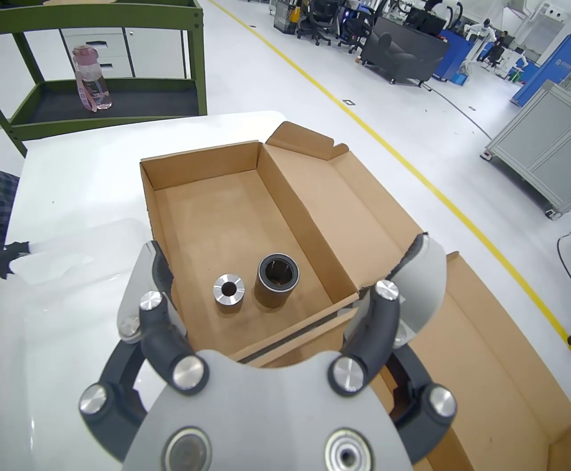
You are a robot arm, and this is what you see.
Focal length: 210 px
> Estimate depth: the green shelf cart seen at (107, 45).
128.0 cm.
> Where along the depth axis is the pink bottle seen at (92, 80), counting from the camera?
71.8 cm.
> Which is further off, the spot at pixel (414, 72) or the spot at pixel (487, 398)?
The spot at pixel (414, 72).
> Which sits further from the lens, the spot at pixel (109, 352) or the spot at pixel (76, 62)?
The spot at pixel (76, 62).
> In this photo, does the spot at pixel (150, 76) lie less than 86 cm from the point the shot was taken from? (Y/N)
N.
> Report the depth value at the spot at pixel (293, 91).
195.2 cm.
